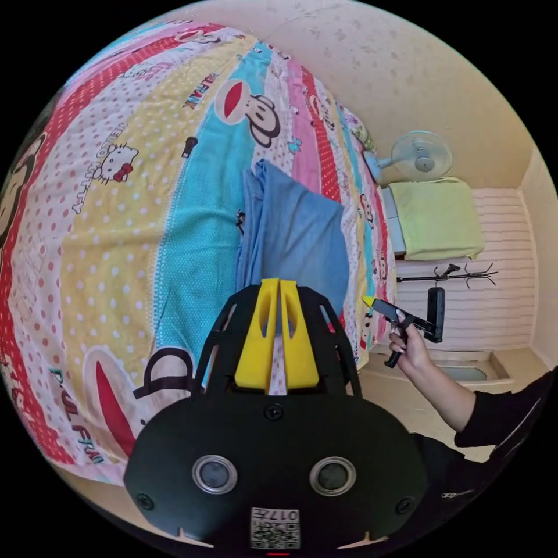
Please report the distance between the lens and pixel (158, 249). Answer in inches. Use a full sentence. Pixel (158, 249) sits 5.3 in from the camera.
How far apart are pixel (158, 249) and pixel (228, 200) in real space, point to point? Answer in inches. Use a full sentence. The segment joining pixel (158, 249) and pixel (228, 200) has a length of 4.3 in.
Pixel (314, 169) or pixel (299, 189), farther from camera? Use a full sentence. Comparing how far pixel (314, 169) and pixel (299, 189) are from the camera, the farther is pixel (314, 169).
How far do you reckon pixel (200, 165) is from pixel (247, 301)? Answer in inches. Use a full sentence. distance from pixel (200, 165) to pixel (247, 301) is roughly 7.5 in
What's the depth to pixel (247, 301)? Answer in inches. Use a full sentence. Seen from the camera, pixel (247, 301) lies at a depth of 3.9 in.
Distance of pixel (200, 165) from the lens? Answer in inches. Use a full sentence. The image puts pixel (200, 165) at a depth of 6.3 in.
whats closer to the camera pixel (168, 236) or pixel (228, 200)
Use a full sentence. For pixel (168, 236) versus pixel (228, 200), closer to the camera is pixel (168, 236).
